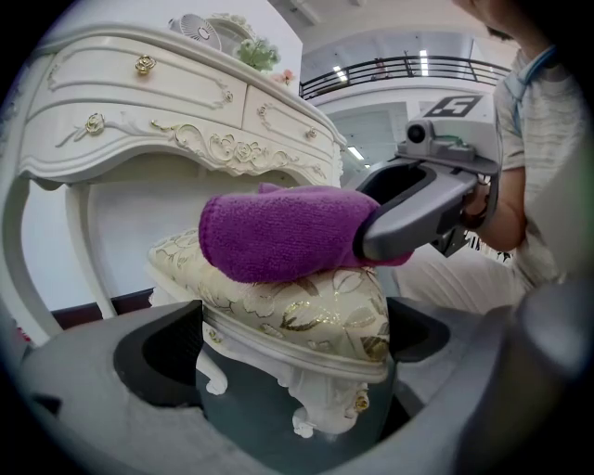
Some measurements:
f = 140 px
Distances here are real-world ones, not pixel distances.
Give me the direct distance from the spot at pixel (212, 176) to the spot at pixel (240, 310). -> 26.2 in
Which is at a greater distance from the camera, the spot at pixel (342, 125) or the spot at pixel (264, 359)? -> The spot at pixel (342, 125)
How much distance separates the camera from the spot at pixel (380, 325)? -> 2.3 in
What's the distance from my viewpoint to the spot at pixel (239, 330)? -> 2.7 in
